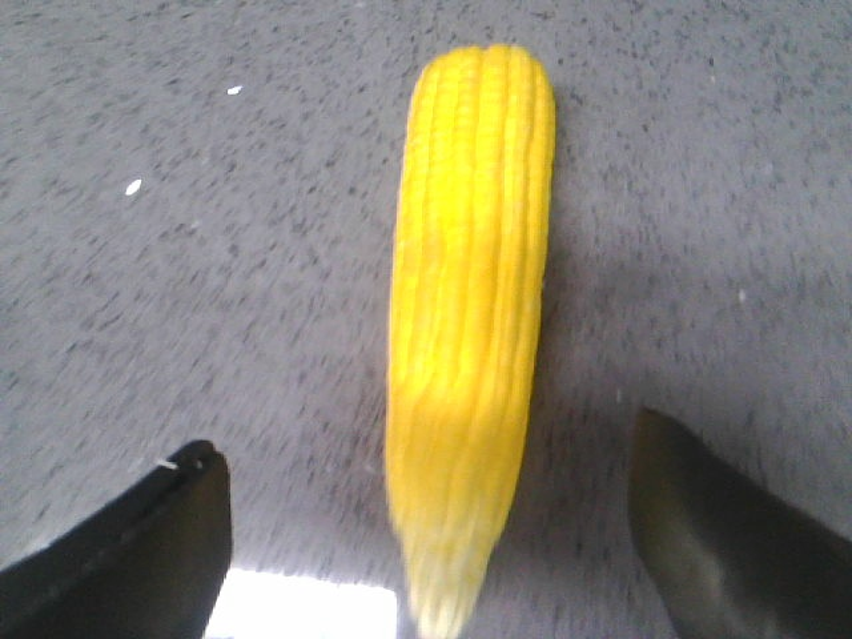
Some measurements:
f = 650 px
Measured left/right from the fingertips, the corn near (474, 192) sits 1.3cm right.
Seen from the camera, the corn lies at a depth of 20.7cm.
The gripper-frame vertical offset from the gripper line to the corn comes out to 3.1cm up.
